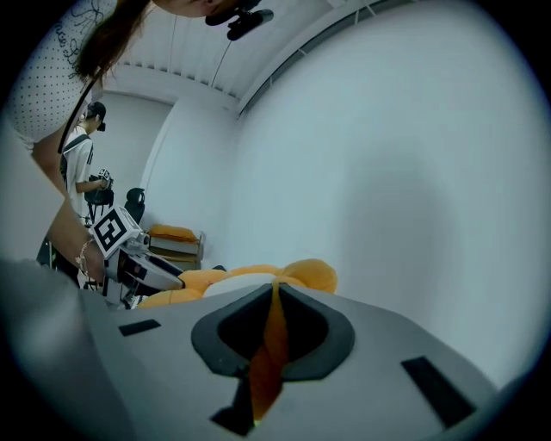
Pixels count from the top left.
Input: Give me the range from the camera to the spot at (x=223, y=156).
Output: roughly 162.6 centimeters
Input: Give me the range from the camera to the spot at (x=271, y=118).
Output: roughly 89.4 centimeters
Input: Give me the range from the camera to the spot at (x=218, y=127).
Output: roughly 151.5 centimeters
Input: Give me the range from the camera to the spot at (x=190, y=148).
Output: roughly 137.2 centimeters
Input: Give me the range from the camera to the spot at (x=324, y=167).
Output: roughly 42.4 centimeters
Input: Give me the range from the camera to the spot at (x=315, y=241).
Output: roughly 40.2 centimeters
